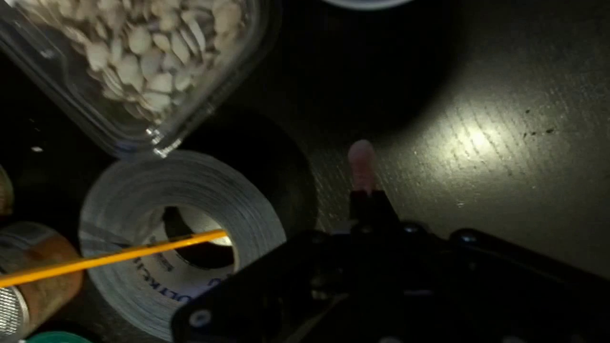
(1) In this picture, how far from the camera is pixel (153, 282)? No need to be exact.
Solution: 0.26m.
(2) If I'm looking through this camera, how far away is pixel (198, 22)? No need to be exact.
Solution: 0.21m.
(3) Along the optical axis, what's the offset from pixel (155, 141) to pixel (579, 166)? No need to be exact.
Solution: 0.04m.
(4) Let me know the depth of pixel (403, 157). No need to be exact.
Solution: 0.26m.
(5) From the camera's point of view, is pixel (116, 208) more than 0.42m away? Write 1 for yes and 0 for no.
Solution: 0
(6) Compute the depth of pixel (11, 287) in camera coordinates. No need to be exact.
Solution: 0.24m.
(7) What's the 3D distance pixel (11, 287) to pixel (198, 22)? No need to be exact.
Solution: 0.22m.
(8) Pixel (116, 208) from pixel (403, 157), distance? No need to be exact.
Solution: 0.21m.
